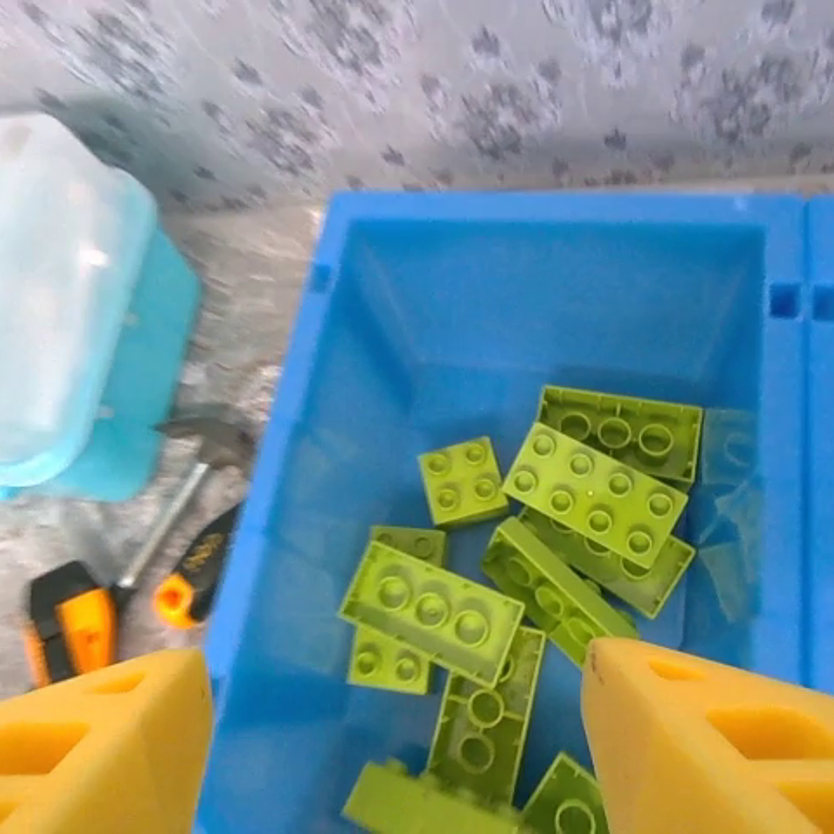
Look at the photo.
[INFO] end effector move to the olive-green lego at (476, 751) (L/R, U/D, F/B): right 0.03 m; down 0.14 m; forward 0.10 m
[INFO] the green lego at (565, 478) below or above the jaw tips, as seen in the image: above
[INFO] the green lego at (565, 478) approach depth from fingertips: 0.16 m
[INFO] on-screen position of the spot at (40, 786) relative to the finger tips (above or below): below
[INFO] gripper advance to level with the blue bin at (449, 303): 0.20 m
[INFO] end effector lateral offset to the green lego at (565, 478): right 0.07 m
